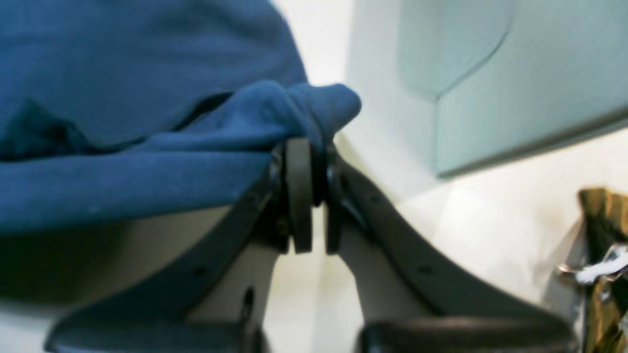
- Distance of pixel (425, 184) from the lens?
- Close to 311 mm.
- Estimate how far from the lens pixel (171, 224) is.
- Depth: 216 mm.
- Need depth of pixel (560, 309) from the camera.
- That's 326 mm.
